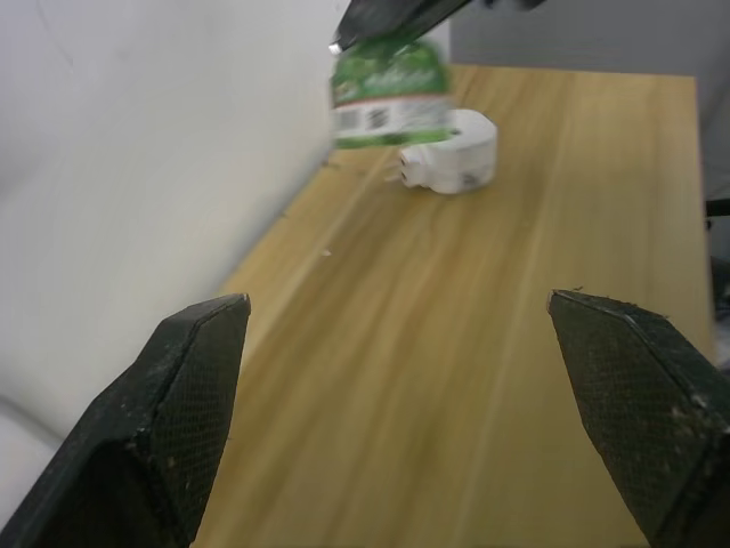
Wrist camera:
**Question:** 500 mm: is the heater at 455,164 farther than that from the camera? Return a boolean.
**Answer:** False

**Question:** How much distance lies between the heater at 455,164 and the spot at 566,266, point to point in millimetres?
**Answer:** 108

**Question:** For this image, determine the depth of the spot at 323,524. Use millimetres.
**Answer:** 188

**Question:** What is the distance between the spot at 323,524 and the spot at 631,385, measured point to point in millimetres?
**Answer:** 157

**Question:** Give me the depth of the spot at 414,224. Use millimetres.
**Answer:** 317

**Question:** Quick sanity check: the spot at 527,252 more than 140 mm out from the camera? Return a boolean.
**Answer:** True

**Question:** Between the spot at 526,287 and the spot at 230,251, how much farther out is the latter in millimetres?
**Answer:** 59

**Question:** Estimate the distance that separates the spot at 414,224 and the spot at 526,287. Use millimetres.
**Answer:** 90

